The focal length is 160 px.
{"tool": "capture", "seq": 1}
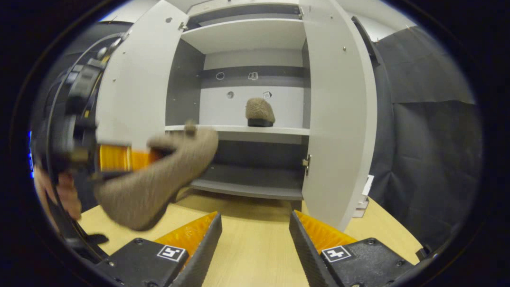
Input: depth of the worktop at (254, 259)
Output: 260 mm
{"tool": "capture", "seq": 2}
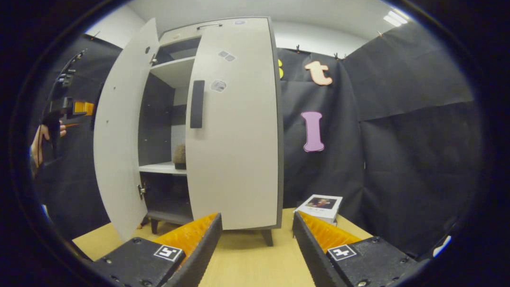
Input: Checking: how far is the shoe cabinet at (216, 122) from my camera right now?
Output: 392 mm
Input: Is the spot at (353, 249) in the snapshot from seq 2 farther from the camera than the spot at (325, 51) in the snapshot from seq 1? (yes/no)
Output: no
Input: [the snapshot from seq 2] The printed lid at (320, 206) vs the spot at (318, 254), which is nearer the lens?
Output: the spot at (318, 254)
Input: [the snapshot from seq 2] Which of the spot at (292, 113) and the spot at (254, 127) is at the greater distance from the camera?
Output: the spot at (292, 113)
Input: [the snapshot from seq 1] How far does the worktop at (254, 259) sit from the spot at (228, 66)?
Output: 843 mm
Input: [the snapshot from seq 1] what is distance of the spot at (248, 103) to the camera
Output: 388 mm
